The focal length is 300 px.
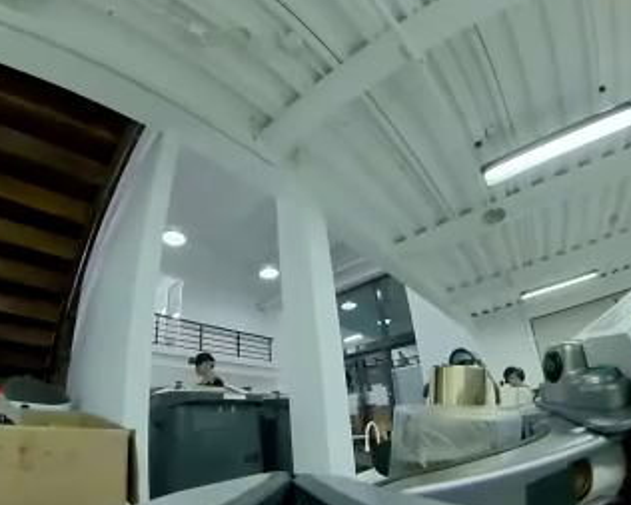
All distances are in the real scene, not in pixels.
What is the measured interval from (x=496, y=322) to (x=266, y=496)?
19.686ft

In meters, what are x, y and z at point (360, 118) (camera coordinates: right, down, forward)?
(0.293, -0.872, 1.979)

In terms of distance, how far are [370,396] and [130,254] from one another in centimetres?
412.3

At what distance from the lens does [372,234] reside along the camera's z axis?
2.86 meters

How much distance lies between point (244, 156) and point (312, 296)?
3.027ft

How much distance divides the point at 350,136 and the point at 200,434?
2.00 meters

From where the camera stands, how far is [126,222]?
1540mm

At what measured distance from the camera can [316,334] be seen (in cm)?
148.0

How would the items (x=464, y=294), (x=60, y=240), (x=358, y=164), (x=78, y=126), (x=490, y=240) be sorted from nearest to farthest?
1. (x=78, y=126)
2. (x=60, y=240)
3. (x=358, y=164)
4. (x=490, y=240)
5. (x=464, y=294)

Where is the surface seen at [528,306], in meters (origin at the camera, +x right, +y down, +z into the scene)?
(3.719, 0.757, 4.722)

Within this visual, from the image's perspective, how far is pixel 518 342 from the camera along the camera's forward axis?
15.134 ft

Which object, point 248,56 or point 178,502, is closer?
point 178,502

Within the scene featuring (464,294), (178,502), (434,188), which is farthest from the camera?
(464,294)

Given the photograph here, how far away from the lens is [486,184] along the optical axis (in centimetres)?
205.5

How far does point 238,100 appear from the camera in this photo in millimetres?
1768

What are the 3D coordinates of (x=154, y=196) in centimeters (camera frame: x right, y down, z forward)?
(-74.5, -29.2, 134.4)

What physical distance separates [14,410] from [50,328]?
5.255 ft

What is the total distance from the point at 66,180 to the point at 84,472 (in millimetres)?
1684

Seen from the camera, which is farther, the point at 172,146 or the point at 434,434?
the point at 172,146

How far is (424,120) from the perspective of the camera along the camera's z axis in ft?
6.61

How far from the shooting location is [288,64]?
5.341 feet

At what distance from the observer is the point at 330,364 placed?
56.98 inches
